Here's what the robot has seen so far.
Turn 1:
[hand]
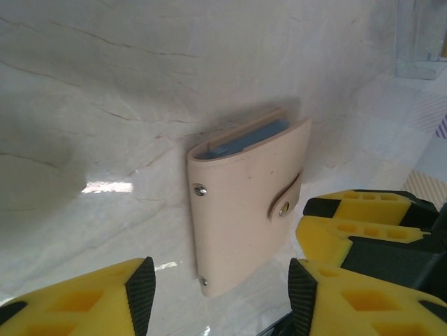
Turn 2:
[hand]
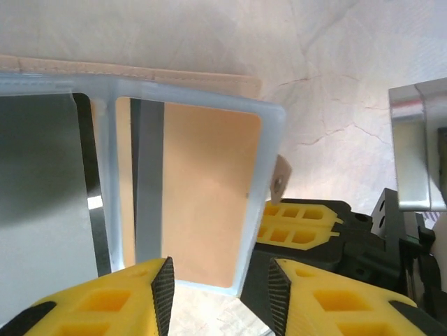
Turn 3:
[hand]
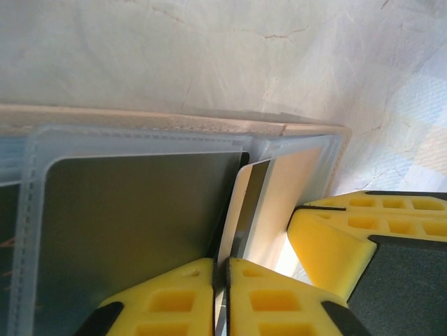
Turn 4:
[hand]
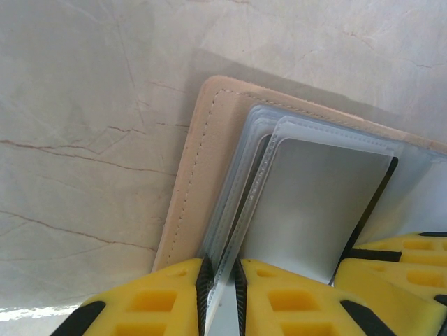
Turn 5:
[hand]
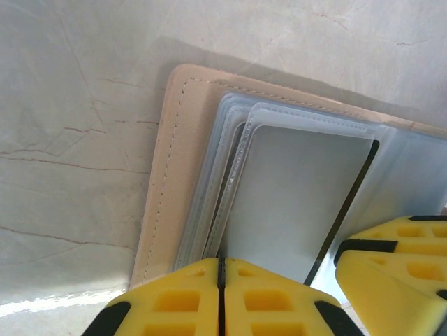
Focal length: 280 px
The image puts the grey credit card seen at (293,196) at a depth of 106 mm.
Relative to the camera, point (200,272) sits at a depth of 79 mm.
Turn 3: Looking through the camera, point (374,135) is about 161 mm away.
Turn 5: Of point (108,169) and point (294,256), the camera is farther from point (294,256).
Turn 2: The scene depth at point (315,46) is 159 mm.
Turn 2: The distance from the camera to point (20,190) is 92 mm.
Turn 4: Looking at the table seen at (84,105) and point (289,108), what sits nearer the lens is the table seen at (84,105).
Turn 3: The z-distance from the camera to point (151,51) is 55 mm.
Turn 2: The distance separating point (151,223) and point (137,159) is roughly 30 mm.
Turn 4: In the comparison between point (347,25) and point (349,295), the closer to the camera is point (349,295).
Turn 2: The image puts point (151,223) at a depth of 120 mm.
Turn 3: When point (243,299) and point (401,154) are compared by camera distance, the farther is point (401,154).
